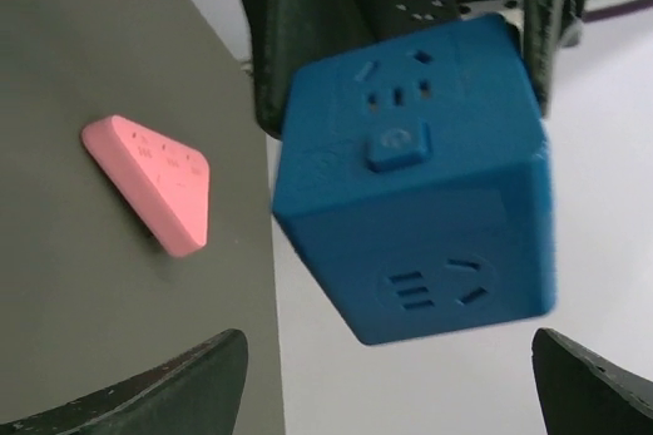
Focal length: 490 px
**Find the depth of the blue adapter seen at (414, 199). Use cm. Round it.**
That's 10 centimetres.

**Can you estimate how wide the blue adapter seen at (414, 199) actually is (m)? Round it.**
I'd say 0.06 metres.

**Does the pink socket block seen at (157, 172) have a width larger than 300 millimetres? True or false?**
False.

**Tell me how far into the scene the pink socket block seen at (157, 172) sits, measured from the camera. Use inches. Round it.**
Depth: 17 inches.

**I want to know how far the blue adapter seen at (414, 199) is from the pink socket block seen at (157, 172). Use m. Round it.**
roughly 0.41 metres

